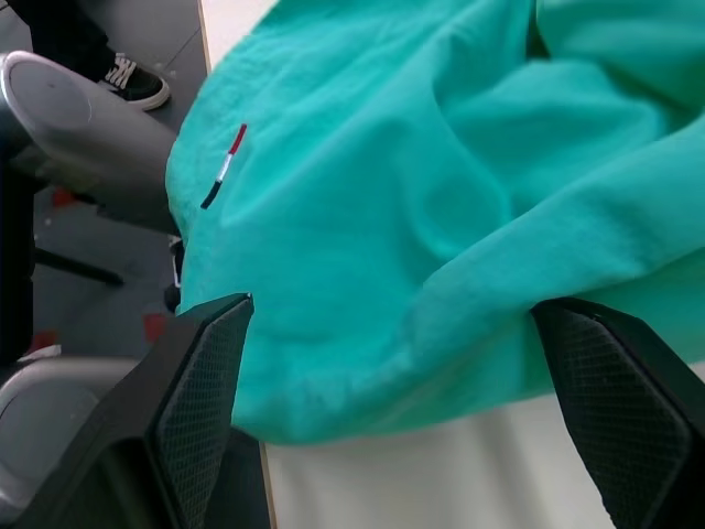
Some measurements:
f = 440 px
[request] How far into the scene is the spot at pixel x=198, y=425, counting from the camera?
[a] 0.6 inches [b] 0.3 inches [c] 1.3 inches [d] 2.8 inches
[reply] [d] 2.8 inches
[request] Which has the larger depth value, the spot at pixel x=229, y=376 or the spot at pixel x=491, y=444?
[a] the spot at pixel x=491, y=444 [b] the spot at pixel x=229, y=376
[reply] [a] the spot at pixel x=491, y=444
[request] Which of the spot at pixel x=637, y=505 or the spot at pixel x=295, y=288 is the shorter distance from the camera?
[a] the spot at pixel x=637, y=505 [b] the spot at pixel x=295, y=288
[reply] [a] the spot at pixel x=637, y=505
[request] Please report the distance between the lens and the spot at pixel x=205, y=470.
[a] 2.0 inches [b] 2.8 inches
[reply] [b] 2.8 inches
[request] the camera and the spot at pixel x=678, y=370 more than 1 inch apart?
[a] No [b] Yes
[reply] [b] Yes
